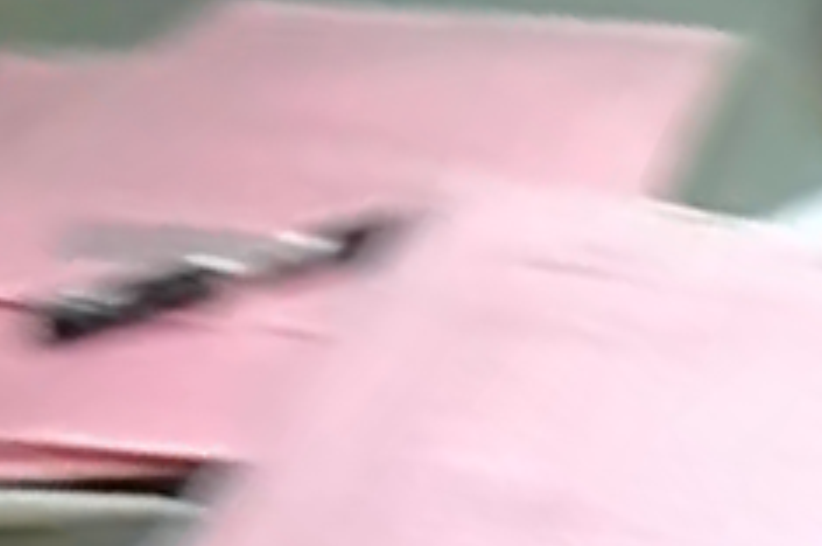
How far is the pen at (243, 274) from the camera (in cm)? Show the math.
Edge pixels: (32, 323), (410, 217)
Physical size parallel to the image plane: about 10.7 cm
Size in pixels = sqrt((410 - 32)^2 + (323 - 217)^2) = 393 px
Focal length: about 1970 px
Distance from the camera = focal length * physical size / size in pixels = 1970 * 10.7 / 393 = 53.6 cm
